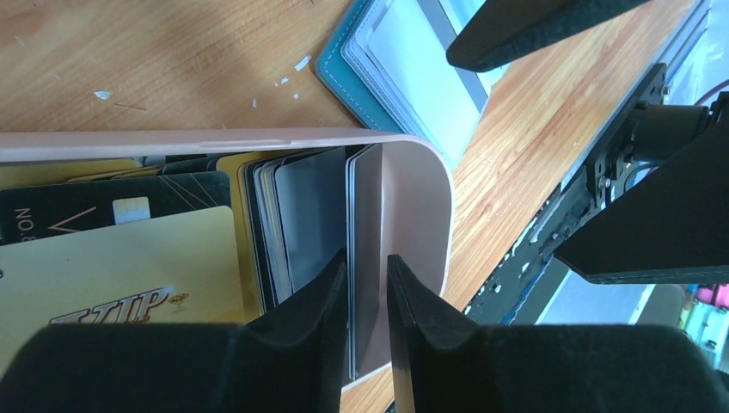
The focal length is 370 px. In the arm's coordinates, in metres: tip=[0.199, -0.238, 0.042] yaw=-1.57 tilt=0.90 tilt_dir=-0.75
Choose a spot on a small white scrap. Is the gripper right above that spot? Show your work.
Small white scrap: pixel (102, 94)
Spot straight below the gripper: (369, 256)
Error right in the image ≈ -0.077 m
Error up in the image ≈ 0.060 m
Image right, in the arm's axes = (cos(yaw), sin(yaw)) = (cos(-1.57), sin(-1.57)) = (0.001, -1.000)
Image up, in the arm's axes = (-sin(yaw), cos(yaw)) = (1.000, 0.001)
Move = error right × image right + error up × image up = -0.077 × (0.001, -1.000) + 0.060 × (1.000, 0.001) = (0.060, 0.077) m
New position = tip + move = (0.199, -0.238) + (0.060, 0.077) = (0.259, -0.161) m
Distance to move = √(0.060² + 0.077²) = 0.098 m
Lined up (within 0.02 m)? 0.098 ≥ 0.02, so no
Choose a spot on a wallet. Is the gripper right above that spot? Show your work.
Wallet: pixel (411, 95)
Spot straight below the gripper: (369, 256)
Error right in the image ≈ 0.040 m
Error up in the image ≈ 0.064 m
Image right, in the arm's axes = (cos(yaw), sin(yaw)) = (cos(-1.57), sin(-1.57)) = (0.001, -1.000)
Image up, in the arm's axes = (-sin(yaw), cos(yaw)) = (1.000, 0.001)
Move = error right × image right + error up × image up = 0.040 × (0.001, -1.000) + 0.064 × (1.000, 0.001) = (0.064, -0.040) m
New position = tip + move = (0.199, -0.238) + (0.064, -0.040) = (0.263, -0.278) m
Distance to move = √(0.064² + (-0.040)²) = 0.075 m
Lined up (within 0.02 m)? 0.075 ≥ 0.02, so no
